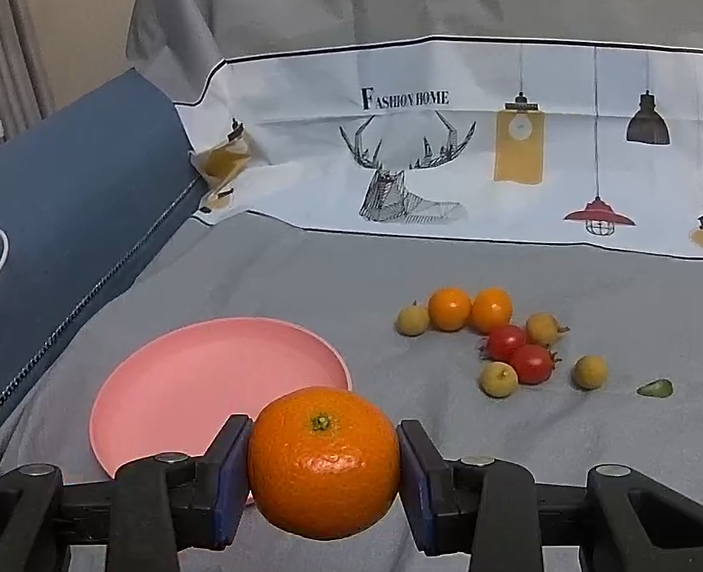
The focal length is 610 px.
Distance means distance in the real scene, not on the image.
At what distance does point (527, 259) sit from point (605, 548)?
0.551 m

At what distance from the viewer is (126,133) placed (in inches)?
25.85

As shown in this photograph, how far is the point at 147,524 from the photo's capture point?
0.075m

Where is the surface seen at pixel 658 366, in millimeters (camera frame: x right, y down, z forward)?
(250, 64, 453)

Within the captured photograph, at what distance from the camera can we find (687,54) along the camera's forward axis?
653mm

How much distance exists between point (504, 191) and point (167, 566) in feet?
2.268

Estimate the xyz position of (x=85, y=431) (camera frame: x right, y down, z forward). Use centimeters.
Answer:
(-20.6, 11.3, 43.9)

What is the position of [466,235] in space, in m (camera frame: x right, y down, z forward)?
(0.124, -0.054, 0.653)

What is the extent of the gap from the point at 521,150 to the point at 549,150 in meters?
0.036

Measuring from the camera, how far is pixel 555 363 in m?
0.474

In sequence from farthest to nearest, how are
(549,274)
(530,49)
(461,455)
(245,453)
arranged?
1. (530,49)
2. (549,274)
3. (461,455)
4. (245,453)

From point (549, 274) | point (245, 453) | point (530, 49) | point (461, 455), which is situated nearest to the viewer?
point (245, 453)

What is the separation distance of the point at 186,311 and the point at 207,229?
0.169 metres

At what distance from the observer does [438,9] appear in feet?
2.299

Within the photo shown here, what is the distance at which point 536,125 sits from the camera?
2.382 ft

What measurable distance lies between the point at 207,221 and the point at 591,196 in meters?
0.459

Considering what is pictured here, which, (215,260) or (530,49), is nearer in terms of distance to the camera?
(215,260)

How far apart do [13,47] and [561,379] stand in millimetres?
1100

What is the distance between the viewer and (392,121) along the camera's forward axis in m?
0.768

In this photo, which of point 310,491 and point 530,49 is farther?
point 530,49

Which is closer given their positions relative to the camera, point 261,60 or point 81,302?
point 81,302

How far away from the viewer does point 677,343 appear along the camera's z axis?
472 millimetres

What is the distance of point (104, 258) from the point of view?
1.918 feet
